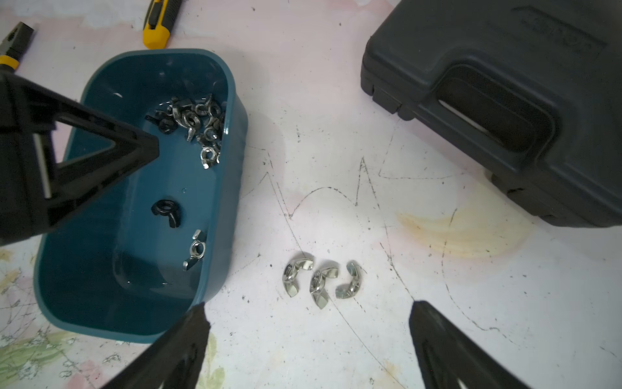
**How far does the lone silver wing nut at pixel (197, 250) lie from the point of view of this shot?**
242mm, roughly.

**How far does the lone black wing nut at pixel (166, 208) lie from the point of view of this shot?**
250mm, roughly.

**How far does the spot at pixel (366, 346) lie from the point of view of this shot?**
206mm, roughly.

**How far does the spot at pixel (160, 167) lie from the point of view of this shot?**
267mm, roughly.

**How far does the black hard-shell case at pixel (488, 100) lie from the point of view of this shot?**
193mm, roughly.

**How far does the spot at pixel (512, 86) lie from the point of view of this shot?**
171mm, roughly.

